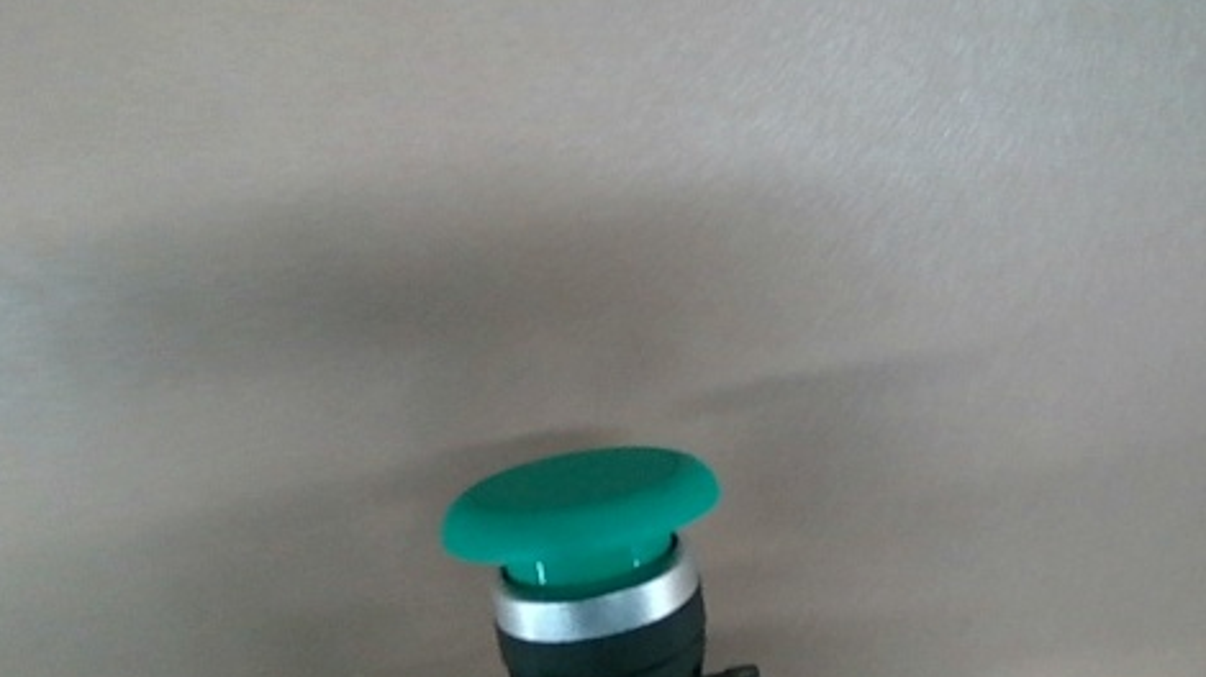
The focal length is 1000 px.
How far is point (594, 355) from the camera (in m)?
0.182
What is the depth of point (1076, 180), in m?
0.178
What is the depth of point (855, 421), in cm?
18.5
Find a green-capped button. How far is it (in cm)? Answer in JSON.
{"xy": [576, 521], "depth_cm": 13.3}
